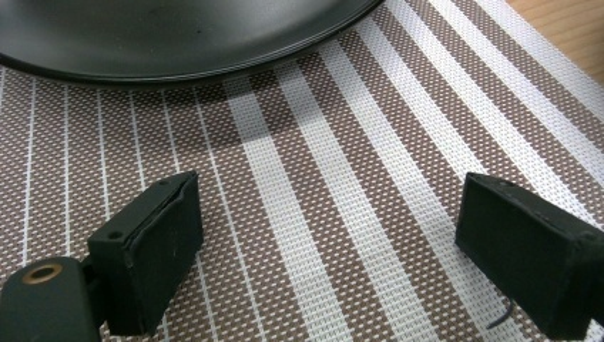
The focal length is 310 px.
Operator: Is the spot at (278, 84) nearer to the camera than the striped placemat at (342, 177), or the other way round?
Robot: the striped placemat at (342, 177)
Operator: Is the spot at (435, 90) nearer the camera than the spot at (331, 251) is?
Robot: no
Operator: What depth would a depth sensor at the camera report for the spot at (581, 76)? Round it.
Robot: approx. 13 cm
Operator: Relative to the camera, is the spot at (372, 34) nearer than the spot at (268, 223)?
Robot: no
